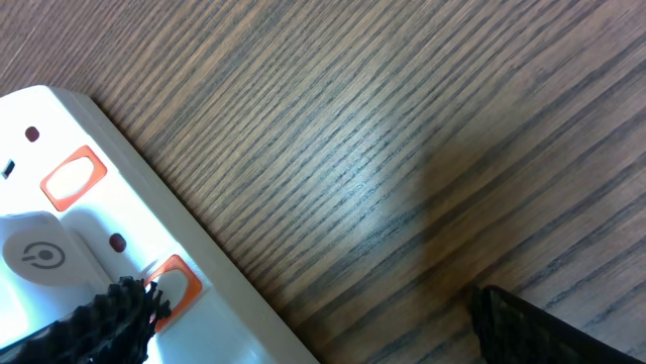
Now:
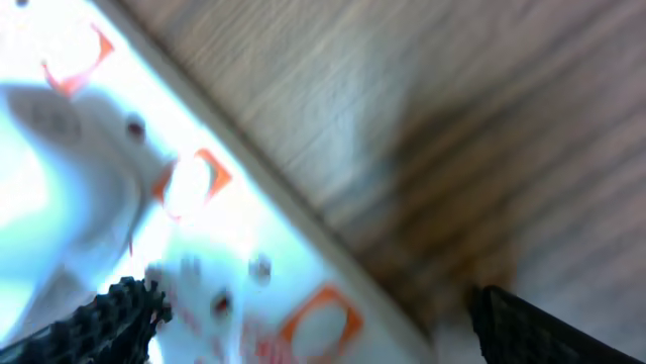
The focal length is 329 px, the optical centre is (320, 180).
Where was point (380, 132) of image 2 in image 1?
[334, 239]
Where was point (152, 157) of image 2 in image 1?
[132, 269]
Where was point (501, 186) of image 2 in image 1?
[444, 289]
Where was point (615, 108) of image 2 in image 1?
[536, 221]
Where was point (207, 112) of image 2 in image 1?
[184, 221]
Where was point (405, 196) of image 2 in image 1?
[359, 297]
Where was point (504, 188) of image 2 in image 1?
[447, 291]
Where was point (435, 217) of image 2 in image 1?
[388, 317]
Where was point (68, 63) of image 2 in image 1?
[66, 186]
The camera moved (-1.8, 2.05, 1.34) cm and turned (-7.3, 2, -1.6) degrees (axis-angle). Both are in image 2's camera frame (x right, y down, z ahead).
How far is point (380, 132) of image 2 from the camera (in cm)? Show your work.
Match in image 1: (334, 239)
Lens distortion: small
With the camera's turn undone = (334, 239) rotated by (7.3, -2, 1.6) degrees = (321, 197)
Shift in y = 197 − 132 = 65 px
Pixels from centre = 197 − 180 = 17 px
Depth = (focal length × move down − pixels from centre × move ahead) / shift = (329 × 2.05 − 17 × 1.34) / 65 = (674.45 − 22.78) / 65 = 651.67 / 65 = 10.0 cm
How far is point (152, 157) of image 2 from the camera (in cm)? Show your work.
Match in image 1: (132, 269)
Lens distortion: small
With the camera's turn undone = (132, 269) rotated by (7.3, -2, 1.6) degrees = (120, 221)
Shift in y = 221 − 157 = 64 px
Pixels from centre = 221 − 180 = 41 px
Depth = (focal length × move down − pixels from centre × move ahead) / shift = (329 × 2.05 − 41 × 1.34) / 64 = (674.45 − 54.94) / 64 = 619.51 / 64 = 9.7 cm
